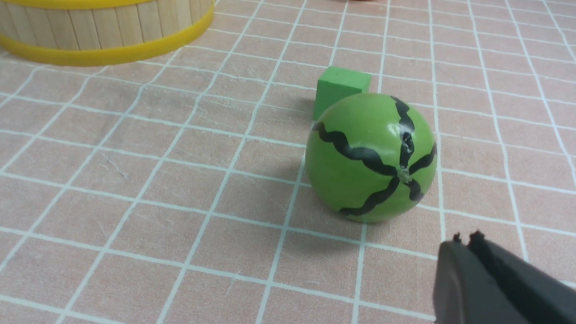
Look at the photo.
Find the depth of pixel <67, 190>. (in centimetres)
29.4 cm

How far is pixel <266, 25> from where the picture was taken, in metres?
0.477 m

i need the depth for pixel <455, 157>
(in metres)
0.328 m

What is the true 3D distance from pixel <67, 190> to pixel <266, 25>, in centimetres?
27.7 cm

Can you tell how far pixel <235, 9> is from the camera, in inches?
19.7 in

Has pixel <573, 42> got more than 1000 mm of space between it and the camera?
No

